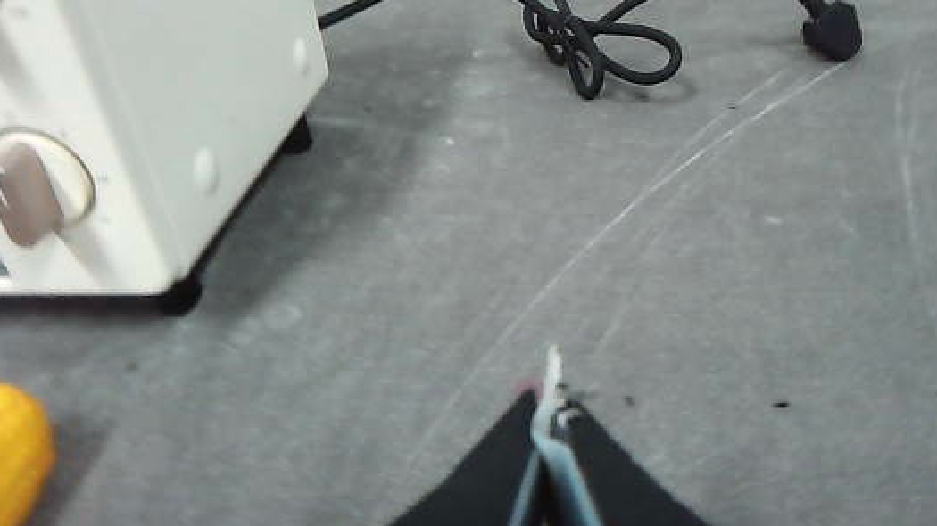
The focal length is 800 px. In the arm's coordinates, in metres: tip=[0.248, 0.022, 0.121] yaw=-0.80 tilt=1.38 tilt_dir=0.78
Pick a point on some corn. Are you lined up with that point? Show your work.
Corn: at (2, 475)
Spot straight below the gripper: below the image
Offset right in the image: about -0.167 m
Offset up in the image: about 0.069 m
Image right, in the arm's axes = (cos(yaw), sin(yaw)) = (cos(-0.80), sin(-0.80)) = (0.697, -0.717)
Image up, in the arm's axes = (-sin(yaw), cos(yaw)) = (0.717, 0.697)
Move = offset right * image right + offset up * image up = -0.167 * (0.697, -0.717) + 0.069 * (0.717, 0.697) = (-0.067, 0.168) m
Target = tip + move = (0.248, 0.022) + (-0.067, 0.168) = (0.181, 0.190) m
Length of the move = sqrt((-0.067)^2 + 0.168^2) = 0.181 m
Lined up (within 0.02 m)? 0.181 >= 0.02, so no
